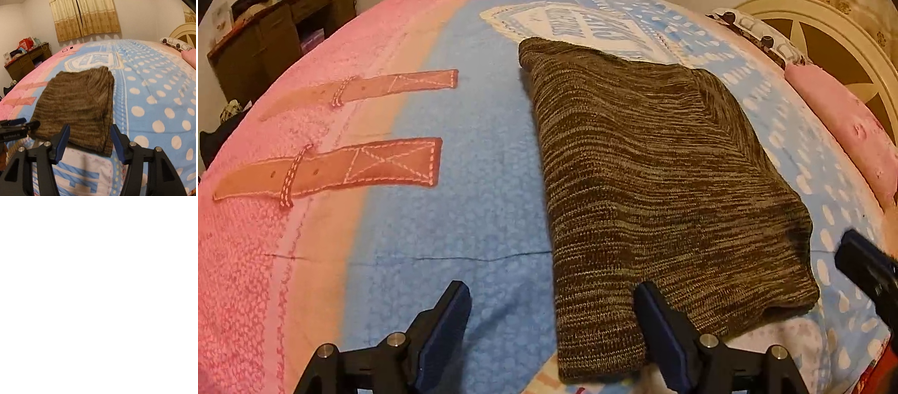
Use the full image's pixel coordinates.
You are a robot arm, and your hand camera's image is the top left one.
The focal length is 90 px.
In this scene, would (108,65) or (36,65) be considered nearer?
(108,65)

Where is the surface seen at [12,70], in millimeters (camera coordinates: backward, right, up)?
(-1136, -1592, 570)

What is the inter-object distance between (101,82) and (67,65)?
12.91 inches

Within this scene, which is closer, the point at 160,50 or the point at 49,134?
the point at 49,134

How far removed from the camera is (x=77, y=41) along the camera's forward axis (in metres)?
1.829

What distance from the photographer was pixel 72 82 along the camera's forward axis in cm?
25.7

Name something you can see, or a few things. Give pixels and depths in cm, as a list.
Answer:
- sweater [80, 102]: 19.2 cm
- cluttered brown desk [27, 60]: 122.8 cm

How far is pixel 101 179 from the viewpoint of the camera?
0.331ft

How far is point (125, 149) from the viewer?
0.069 m

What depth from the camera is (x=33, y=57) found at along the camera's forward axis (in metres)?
1.388

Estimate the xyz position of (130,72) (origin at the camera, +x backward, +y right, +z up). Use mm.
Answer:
(-318, 121, 93)

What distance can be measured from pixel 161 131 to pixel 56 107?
0.758 ft

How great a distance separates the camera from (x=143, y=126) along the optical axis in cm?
16.0

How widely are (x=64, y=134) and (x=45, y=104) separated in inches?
5.81

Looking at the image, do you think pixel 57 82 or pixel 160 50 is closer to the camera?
pixel 57 82

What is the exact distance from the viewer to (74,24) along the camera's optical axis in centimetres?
149.7

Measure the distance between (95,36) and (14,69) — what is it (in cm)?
182.5

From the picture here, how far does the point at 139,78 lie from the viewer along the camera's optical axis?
284 millimetres
